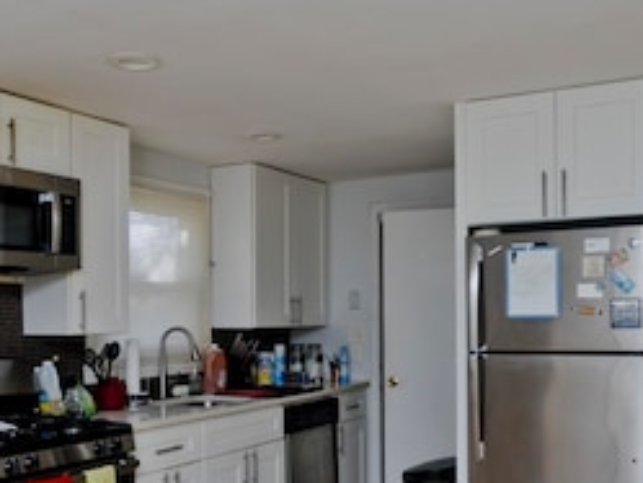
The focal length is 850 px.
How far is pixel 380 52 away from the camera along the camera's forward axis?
3.05m

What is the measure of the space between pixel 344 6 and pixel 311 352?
3.41 m

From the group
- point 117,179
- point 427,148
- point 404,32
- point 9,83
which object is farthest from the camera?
point 427,148

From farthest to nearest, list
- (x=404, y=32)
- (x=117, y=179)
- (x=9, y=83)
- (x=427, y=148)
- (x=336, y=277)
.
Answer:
(x=336, y=277) > (x=427, y=148) > (x=117, y=179) > (x=9, y=83) > (x=404, y=32)

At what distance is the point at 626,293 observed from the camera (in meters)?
3.27

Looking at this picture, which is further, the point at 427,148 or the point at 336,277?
the point at 336,277

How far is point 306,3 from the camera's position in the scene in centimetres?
258

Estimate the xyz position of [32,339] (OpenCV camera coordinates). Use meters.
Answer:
(-1.35, 0.46, 3.93)

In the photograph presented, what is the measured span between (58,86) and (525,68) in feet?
5.88

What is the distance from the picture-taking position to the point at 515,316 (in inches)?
136

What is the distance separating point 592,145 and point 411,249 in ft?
6.72

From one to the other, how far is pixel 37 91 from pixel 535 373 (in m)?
2.30

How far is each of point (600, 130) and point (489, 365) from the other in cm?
102

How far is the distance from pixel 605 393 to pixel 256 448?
187 cm

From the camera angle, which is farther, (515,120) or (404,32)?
(515,120)

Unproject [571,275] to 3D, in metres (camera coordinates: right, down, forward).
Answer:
(0.98, 0.14, 3.36)

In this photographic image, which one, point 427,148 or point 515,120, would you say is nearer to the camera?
point 515,120

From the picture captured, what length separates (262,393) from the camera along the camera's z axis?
4.81m

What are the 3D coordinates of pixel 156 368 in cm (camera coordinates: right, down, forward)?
(-92, 71, 468)

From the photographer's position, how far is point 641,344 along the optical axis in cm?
323

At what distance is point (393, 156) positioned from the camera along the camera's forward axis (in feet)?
16.3

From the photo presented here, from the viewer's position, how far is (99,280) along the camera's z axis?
3.89m

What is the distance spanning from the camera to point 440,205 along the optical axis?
5.47m
